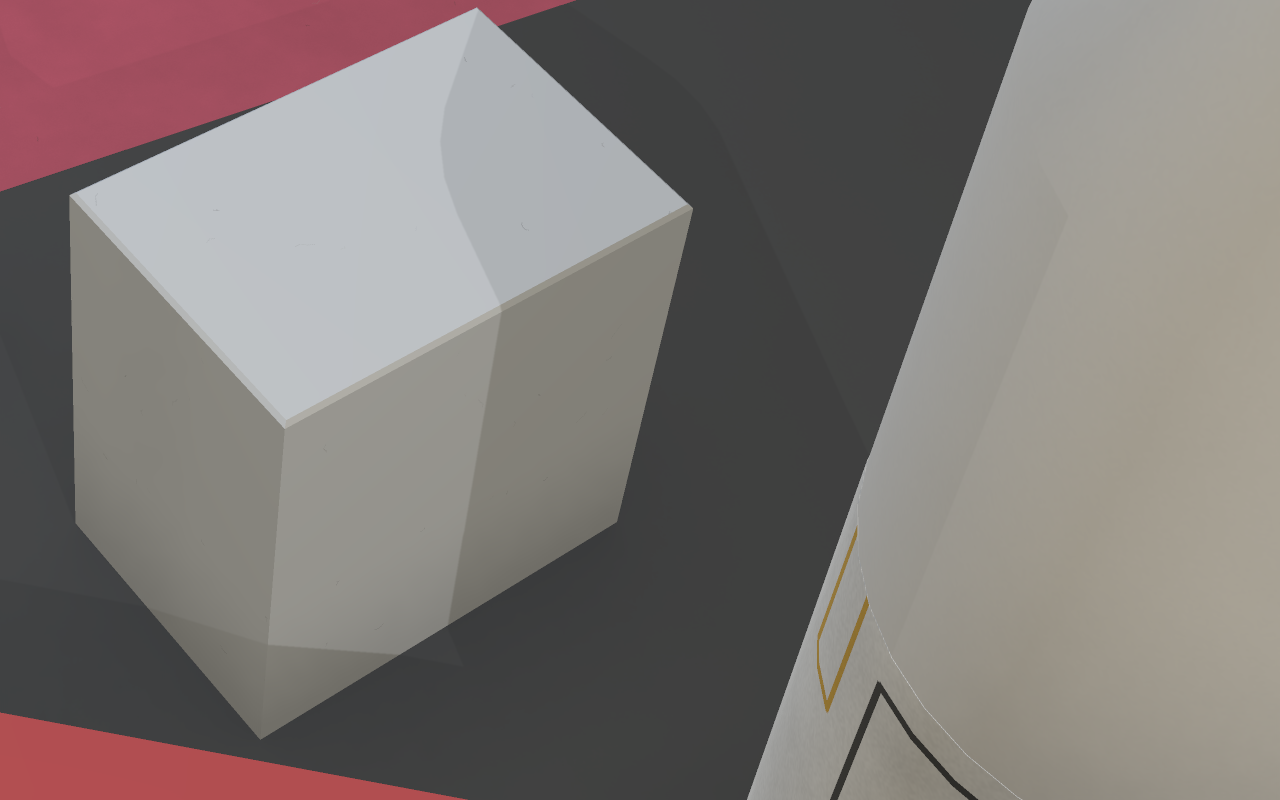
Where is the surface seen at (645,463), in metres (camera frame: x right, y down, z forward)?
(0.001, 0.013, 0.530)

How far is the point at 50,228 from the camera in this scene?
0.545 meters

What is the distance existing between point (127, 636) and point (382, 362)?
0.329 feet

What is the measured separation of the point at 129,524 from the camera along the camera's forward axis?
18.76 inches

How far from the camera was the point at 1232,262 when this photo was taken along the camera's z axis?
246 millimetres

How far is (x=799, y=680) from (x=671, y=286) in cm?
12.3

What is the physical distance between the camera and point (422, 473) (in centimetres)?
44.8

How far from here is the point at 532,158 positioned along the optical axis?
0.450 meters

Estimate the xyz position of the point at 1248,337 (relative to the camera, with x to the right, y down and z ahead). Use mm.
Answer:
(57, -6, 246)

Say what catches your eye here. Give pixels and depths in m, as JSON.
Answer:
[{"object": "box", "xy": [363, 359], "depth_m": 0.416}]

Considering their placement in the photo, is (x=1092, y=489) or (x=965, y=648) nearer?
(x=1092, y=489)

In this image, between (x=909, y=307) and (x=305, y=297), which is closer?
(x=305, y=297)

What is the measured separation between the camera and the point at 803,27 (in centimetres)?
62.1

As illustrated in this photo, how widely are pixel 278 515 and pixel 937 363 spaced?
160mm

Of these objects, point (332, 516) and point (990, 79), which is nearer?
point (332, 516)

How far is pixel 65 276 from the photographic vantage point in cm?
53.8

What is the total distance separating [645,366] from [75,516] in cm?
11.3

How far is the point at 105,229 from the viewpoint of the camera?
0.426 m
